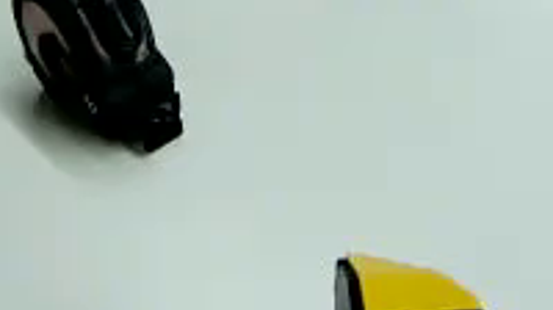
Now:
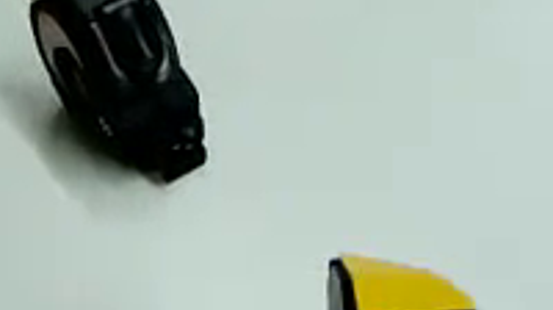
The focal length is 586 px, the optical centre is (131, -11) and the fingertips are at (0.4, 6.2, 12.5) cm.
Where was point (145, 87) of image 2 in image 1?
[127, 67]
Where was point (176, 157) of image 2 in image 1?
[156, 130]
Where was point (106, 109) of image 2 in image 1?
[92, 88]
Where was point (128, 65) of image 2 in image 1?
[112, 47]
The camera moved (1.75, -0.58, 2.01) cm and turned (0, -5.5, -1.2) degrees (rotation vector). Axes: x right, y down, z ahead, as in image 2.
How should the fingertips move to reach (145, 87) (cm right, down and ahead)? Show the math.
In image 1: (127, 67)
Lens distortion: small
Without the rotation = (127, 67) rotated by (0, 5.5, 1.2) degrees = (182, 68)
Disparity in x = 182 - 145 = 37 px
Pixels from centre = 182 - 131 = 51 px
Depth = (focal length · move right - pixels from centre · move ahead) / disparity = (586 · 1.75 - 51 · 2.01) / 37 = (1025.5 - 102.51) / 37 = 922.99 / 37 = 24.9 cm
Right of the camera = (x - centre x) · depth / focal length = (145 - 131) · 24.9 / 586 = 0.6 cm
Down from the camera = (y - centre y) · depth / focal length = (87 - (-11)) · 24.9 / 586 = 4.2 cm
From the fingertips = (right, down, depth) - fingertips = (0.6, 4.2, 24.9) - (0.4, 6.2, 12.5) = (0.2, -2.0, 12.4) cm
Would the fingertips close on that exact spot? no
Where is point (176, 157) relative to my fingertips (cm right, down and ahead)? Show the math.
In image 1: (156, 130)
Lens distortion: small
Without the rotation = (156, 130) rotated by (0, 5.5, 1.2) degrees = (210, 132)
Disparity in x = 210 - 176 = 34 px
Pixels from centre = 210 - 131 = 79 px
Depth = (focal length · move right - pixels from centre · move ahead) / disparity = (586 · 1.75 - 79 · 2.01) / 34 = (1025.5 - 158.79) / 34 = 866.71 / 34 = 25.5 cm
Right of the camera ≈ 2.0 cm
Down from the camera ≈ 7.6 cm
From the fingertips = (right, down, depth) - fingertips = (2.0, 7.6, 25.5) - (0.4, 6.2, 12.5) = (1.6, 1.4, 13.0) cm
Would the fingertips close on that exact spot? no
